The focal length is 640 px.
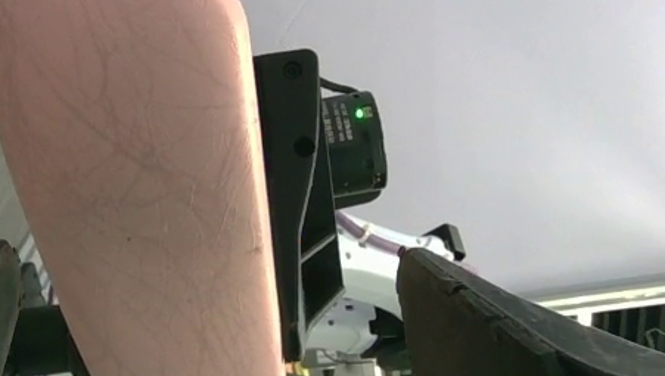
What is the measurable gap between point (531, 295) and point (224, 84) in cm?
93.0

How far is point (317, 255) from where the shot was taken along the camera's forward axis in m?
0.262

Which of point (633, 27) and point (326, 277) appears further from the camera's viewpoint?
point (633, 27)

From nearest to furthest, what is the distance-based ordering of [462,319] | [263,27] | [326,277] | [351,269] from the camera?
[462,319] < [326,277] < [351,269] < [263,27]

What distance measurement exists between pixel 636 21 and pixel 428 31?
0.846 ft

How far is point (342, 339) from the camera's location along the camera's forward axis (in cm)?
57.5

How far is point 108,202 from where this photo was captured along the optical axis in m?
0.139

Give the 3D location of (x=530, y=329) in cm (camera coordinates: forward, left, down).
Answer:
(9.6, -2.7, 2.0)

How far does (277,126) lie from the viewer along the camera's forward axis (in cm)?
24.5

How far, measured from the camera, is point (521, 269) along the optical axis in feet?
3.201

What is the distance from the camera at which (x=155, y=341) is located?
16.6 cm

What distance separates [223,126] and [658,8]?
849 mm

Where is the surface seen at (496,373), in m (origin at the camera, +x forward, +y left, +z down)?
(0.102, -0.024, 0.028)

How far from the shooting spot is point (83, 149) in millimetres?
132

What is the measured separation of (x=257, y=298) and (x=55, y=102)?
0.230 ft

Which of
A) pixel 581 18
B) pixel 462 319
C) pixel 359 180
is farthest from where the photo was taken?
pixel 581 18

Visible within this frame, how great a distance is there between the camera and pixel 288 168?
23.7cm

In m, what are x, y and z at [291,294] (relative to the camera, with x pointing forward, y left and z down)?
(0.203, 0.014, 0.034)

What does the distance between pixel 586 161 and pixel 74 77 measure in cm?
88.3

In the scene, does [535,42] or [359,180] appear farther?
[535,42]

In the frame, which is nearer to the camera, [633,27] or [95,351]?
[95,351]

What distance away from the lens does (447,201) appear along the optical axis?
0.906m

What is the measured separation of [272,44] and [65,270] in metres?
0.647
